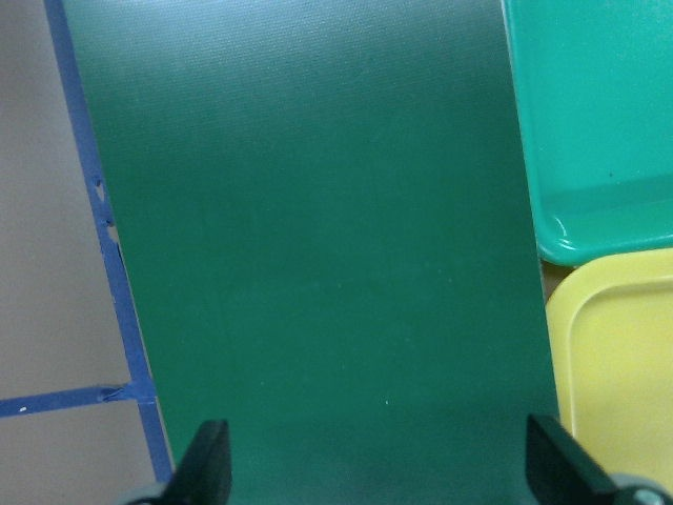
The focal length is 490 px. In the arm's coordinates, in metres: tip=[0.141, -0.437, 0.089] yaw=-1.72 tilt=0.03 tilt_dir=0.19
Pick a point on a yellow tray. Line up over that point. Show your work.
Yellow tray: pixel (611, 310)
Going straight down, the gripper lands at: (371, 400)
Offset right in the image ≈ 0.125 m
Offset up in the image ≈ 0.018 m
Image right, in the arm's axes = (cos(yaw), sin(yaw)) = (cos(-1.72), sin(-1.72)) = (-0.149, -0.989)
Image up, in the arm's axes = (-sin(yaw), cos(yaw)) = (0.989, -0.149)
Move = offset right · image right + offset up · image up = 0.125 · (-0.149, -0.989) + 0.018 · (0.989, -0.149) = (-0.001, -0.126) m
New position = tip + move = (0.141, -0.437) + (-0.001, -0.126) = (0.140, -0.563) m
Distance to move = √((-0.001)² + (-0.126)²) = 0.126 m
Already lined up (within 0.02 m)? 0.126 ≥ 0.02, so no
